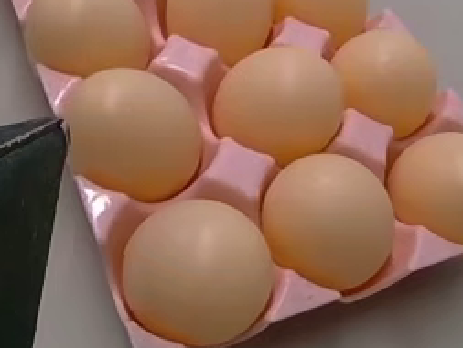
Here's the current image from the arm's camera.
> Let me know the depth of the egg near (198, 268).
[a] 7 inches
[b] 4 inches
a
> Determine whether the egg near (198, 268) is narrower than 3.3 inches.
[a] Yes
[b] No
a
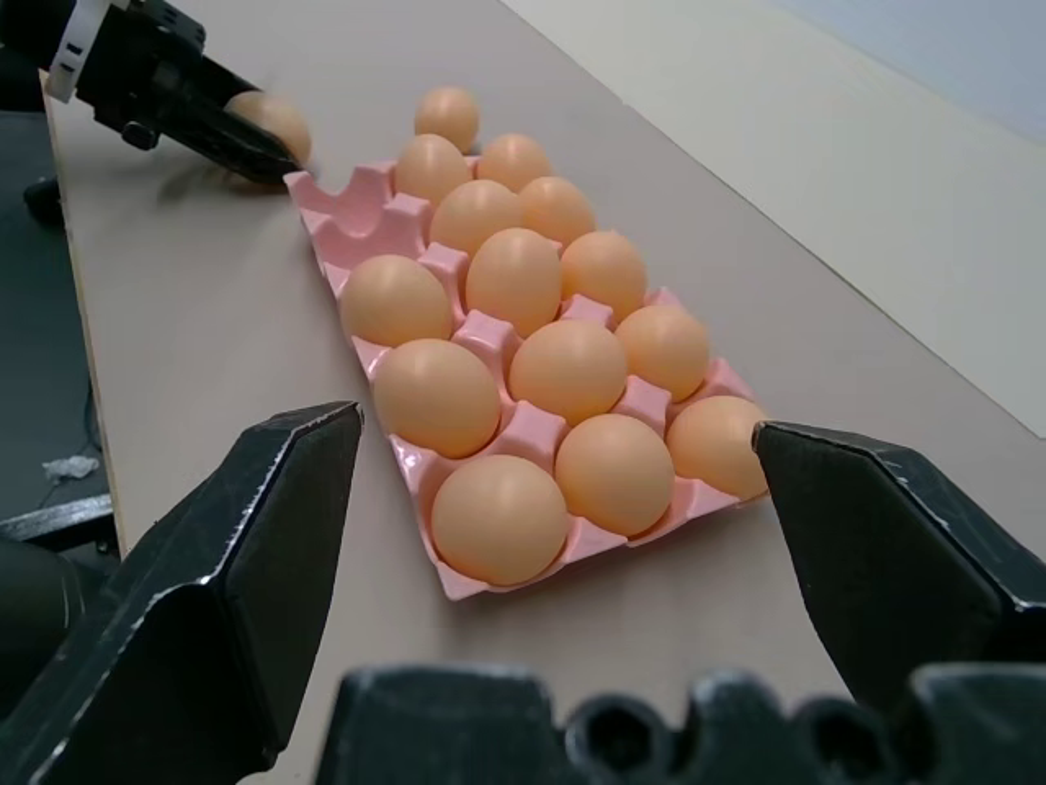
> Let me know the depth of the egg near (437, 399).
[a] 18 inches
[b] 4 inches
[c] 8 inches
c
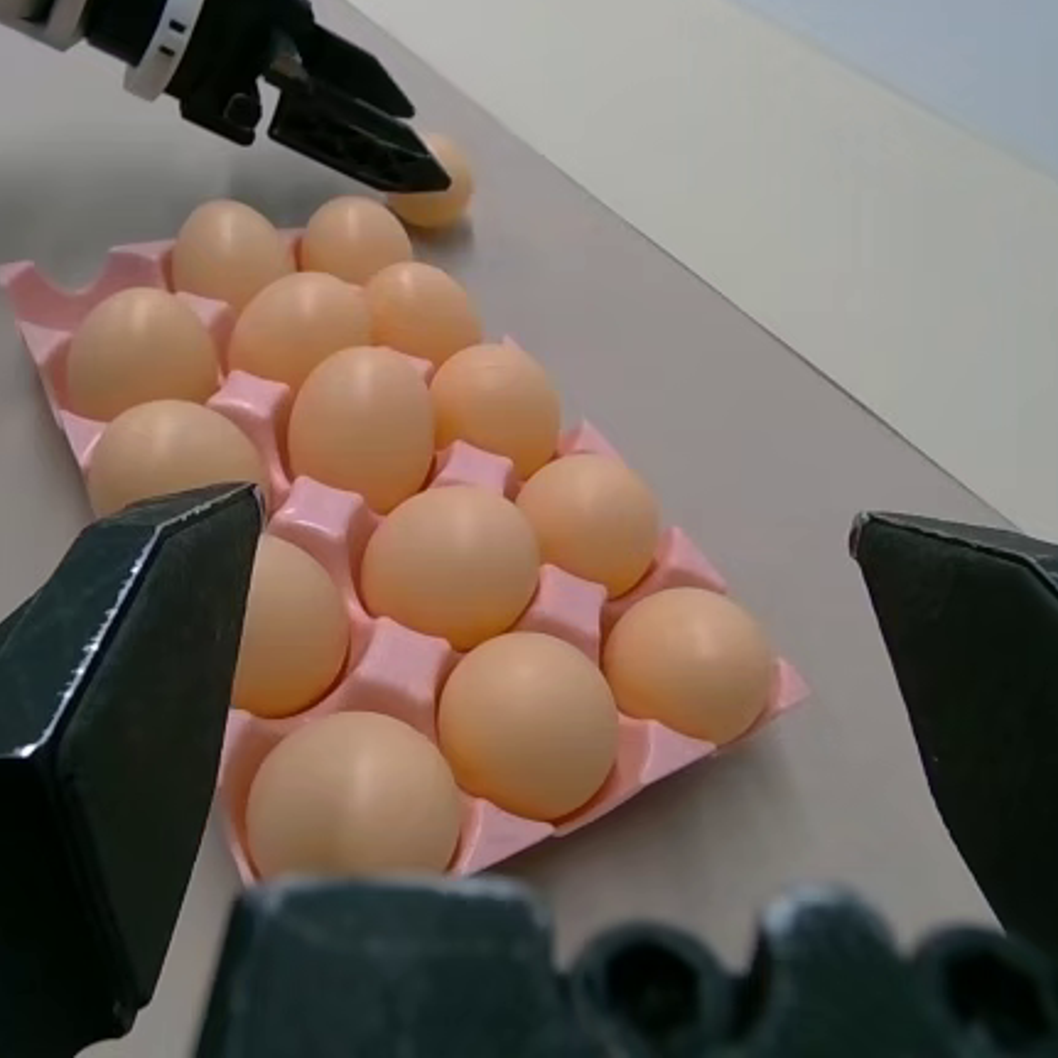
> Let me know the depth of the pink carton.
[a] 30 inches
[b] 16 inches
[c] 8 inches
[d] 4 inches
c
